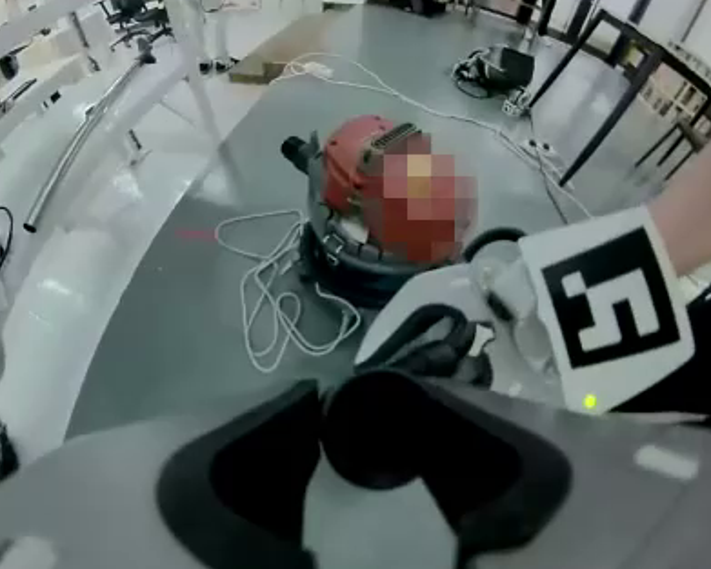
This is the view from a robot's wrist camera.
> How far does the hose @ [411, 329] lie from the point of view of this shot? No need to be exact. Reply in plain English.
In this image, the depth of the hose @ [411, 329] is roughly 19 centimeters.
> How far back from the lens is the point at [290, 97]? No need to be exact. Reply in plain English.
Along the camera's viewing axis, the point at [290, 97] is 118 centimeters out.
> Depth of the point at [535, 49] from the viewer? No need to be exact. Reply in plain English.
Looking through the camera, the point at [535, 49] is about 195 centimeters away.
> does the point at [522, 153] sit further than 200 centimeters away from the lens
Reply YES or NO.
NO
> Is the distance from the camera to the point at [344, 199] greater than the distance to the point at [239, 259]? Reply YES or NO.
NO
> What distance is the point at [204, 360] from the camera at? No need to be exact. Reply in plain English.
Relative to the camera, the point at [204, 360] sits at a depth of 69 centimeters.
